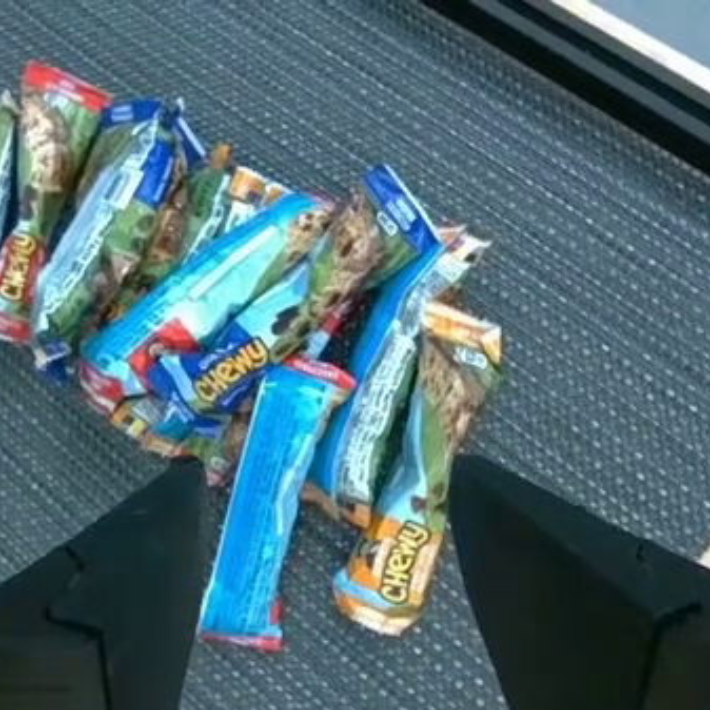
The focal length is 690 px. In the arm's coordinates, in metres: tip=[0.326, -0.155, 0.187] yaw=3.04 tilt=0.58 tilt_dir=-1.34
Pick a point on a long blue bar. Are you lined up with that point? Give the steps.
Long blue bar: at (241, 298)
Spot straight below the gripper: (392, 500)
Gap right in the picture: about -0.057 m
Gap up in the picture: about 0.082 m
Picture right, in the arm's axes = (cos(yaw), sin(yaw)) = (cos(3.04), sin(3.04)) = (-0.995, 0.101)
Picture up, in the arm's axes = (-sin(yaw), cos(yaw)) = (-0.101, -0.995)
Move = gap right * picture right + gap up * picture up = -0.057 * (-0.995, 0.101) + 0.082 * (-0.101, -0.995) = (0.048, -0.087) m
Target = tip + move = (0.326, -0.155) + (0.048, -0.087) = (0.374, -0.242) m
Length of the move = sqrt(0.048^2 + (-0.087)^2) = 0.099 m
Lined up (within 0.02 m)? 0.099 >= 0.02, so no
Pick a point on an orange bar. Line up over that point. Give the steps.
Orange bar: at (399, 559)
Spot straight below the gripper: (392, 500)
Gap right in the picture: about 0.002 m
Gap up in the picture: about -0.023 m
Picture right, in the arm's axes = (cos(yaw), sin(yaw)) = (cos(3.04), sin(3.04)) = (-0.995, 0.101)
Picture up, in the arm's axes = (-sin(yaw), cos(yaw)) = (-0.101, -0.995)
Move = gap right * picture right + gap up * picture up = 0.002 * (-0.995, 0.101) + (-0.023) * (-0.101, -0.995) = (0.000, 0.023) m
Target = tip + move = (0.326, -0.155) + (0.000, 0.023) = (0.326, -0.132) m
Length of the move = sqrt(0.000^2 + 0.023^2) = 0.023 m
Already lined up (within 0.02 m)? 0.023 >= 0.02, so no
